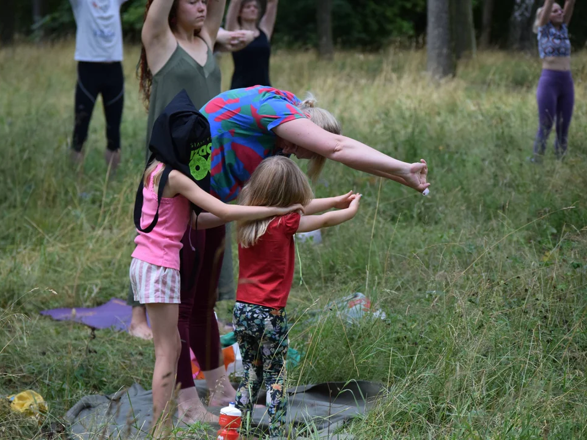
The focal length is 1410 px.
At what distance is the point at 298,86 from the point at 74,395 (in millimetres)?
18550

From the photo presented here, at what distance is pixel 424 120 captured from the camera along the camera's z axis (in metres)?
15.8

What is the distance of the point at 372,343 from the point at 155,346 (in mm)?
1367

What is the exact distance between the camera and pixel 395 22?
5780 cm

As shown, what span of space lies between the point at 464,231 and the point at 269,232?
3865mm

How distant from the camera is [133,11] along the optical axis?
53.7m

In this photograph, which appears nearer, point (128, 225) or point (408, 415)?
point (408, 415)

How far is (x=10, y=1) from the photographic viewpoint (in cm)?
5336

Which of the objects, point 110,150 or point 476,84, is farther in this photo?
point 476,84

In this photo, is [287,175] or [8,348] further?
[8,348]

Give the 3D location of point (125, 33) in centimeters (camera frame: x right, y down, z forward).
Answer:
(-804, -892, 6717)

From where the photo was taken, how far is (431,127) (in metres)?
15.5

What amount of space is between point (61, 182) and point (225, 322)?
13.6 feet

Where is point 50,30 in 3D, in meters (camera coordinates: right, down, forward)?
(-10.35, -8.06, 59.87)

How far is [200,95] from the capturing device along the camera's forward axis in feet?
23.8

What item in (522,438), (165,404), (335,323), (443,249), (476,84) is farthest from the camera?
(476,84)

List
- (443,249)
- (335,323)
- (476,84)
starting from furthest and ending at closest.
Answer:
1. (476,84)
2. (443,249)
3. (335,323)

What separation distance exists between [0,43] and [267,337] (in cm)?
4347

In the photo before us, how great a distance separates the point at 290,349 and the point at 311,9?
160 feet

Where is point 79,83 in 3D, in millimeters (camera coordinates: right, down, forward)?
(-1975, -1260, 12965)

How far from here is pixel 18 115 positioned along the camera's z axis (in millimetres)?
18558

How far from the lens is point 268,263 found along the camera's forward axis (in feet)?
17.9

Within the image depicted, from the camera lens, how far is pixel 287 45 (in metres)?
50.6
